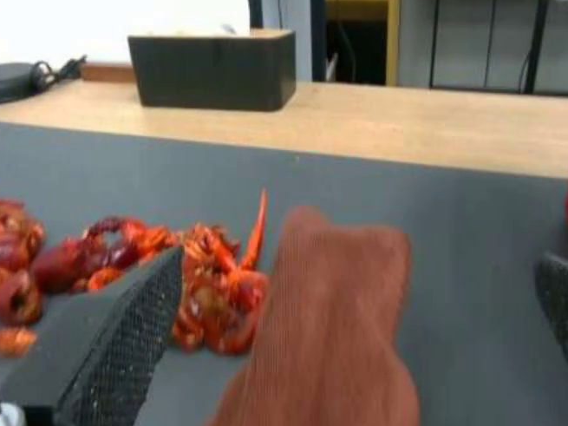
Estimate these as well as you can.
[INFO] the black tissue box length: 23.9 centimeters
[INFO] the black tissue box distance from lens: 61.6 centimeters
